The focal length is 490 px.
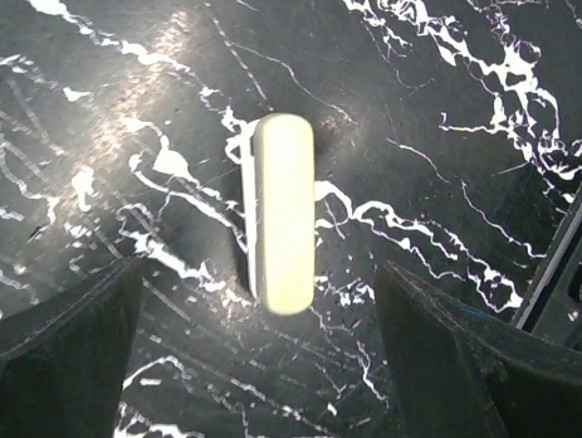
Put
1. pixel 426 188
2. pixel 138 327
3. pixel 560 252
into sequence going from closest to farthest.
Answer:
pixel 138 327, pixel 426 188, pixel 560 252

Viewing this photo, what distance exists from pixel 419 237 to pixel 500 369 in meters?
0.256

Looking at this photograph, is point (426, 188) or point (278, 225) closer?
point (278, 225)

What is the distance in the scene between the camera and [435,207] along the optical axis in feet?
1.077

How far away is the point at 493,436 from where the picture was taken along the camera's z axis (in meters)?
0.077

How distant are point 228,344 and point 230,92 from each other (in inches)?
5.77

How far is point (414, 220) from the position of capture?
324 millimetres

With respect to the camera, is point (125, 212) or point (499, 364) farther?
point (125, 212)

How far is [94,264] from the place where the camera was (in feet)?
0.864

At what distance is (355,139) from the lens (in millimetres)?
308

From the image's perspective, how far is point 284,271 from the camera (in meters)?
0.255

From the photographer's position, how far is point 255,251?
0.873ft

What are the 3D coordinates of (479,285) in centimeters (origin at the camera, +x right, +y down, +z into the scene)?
(12.8, 4.5, 34.2)

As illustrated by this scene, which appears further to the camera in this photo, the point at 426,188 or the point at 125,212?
the point at 426,188

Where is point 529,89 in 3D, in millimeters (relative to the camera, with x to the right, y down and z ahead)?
(165, -89, 347)

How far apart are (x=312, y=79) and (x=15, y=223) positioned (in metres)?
0.185

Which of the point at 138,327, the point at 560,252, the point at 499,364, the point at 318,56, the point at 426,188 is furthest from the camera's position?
the point at 560,252

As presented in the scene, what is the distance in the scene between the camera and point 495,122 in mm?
340

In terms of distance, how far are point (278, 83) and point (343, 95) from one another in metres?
0.042

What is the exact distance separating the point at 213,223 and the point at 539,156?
0.771 ft

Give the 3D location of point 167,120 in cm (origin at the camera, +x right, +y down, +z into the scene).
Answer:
(-6.9, -5.5, 27.2)

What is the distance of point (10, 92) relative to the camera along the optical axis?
24.6 cm
